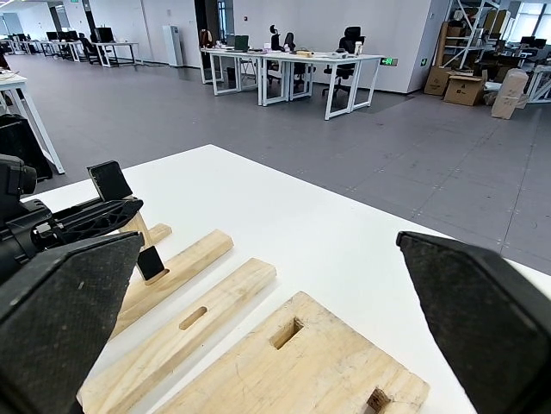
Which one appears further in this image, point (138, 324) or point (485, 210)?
point (485, 210)

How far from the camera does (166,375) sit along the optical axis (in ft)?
0.715

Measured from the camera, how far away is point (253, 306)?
0.907ft

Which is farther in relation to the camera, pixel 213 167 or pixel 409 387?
pixel 213 167

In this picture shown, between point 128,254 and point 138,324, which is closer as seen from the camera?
point 128,254

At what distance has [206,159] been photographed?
63.6 centimetres

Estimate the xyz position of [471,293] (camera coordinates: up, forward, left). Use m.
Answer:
(-0.017, 0.064, -0.048)

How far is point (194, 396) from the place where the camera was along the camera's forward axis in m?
0.189

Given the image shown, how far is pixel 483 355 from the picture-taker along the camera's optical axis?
6.0 centimetres

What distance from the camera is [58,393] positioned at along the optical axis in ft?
0.199

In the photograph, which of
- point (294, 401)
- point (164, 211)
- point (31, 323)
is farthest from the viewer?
point (164, 211)

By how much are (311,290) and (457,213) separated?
67.99 inches

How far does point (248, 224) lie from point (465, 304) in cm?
36.4

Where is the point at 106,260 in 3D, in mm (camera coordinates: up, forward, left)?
(-11, 78, 49)

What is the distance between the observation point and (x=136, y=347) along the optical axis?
0.227m

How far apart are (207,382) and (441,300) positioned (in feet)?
0.605

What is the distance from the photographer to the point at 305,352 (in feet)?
0.691

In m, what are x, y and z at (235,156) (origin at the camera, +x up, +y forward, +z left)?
(0.170, 0.662, 0.093)

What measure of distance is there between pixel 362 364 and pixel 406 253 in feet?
0.505

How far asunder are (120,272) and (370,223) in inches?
15.25

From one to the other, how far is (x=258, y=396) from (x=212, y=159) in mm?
546

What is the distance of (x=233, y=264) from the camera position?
337 millimetres

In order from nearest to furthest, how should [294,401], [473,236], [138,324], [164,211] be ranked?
[294,401]
[138,324]
[164,211]
[473,236]
